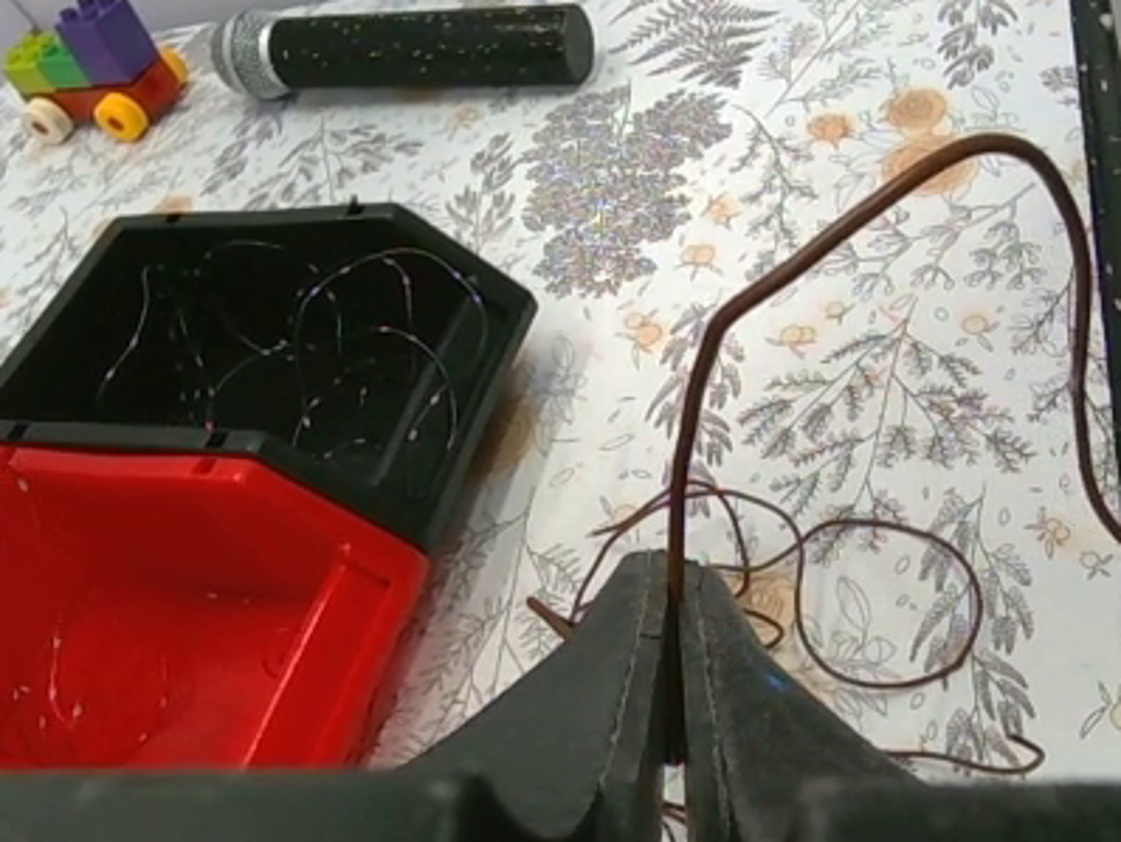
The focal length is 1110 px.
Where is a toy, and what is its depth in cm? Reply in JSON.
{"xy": [97, 68], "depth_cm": 64.8}
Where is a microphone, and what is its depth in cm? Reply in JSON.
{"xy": [516, 46], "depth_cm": 56.9}
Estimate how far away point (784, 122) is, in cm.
51.7
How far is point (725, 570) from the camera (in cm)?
37.5
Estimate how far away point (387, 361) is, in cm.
46.3
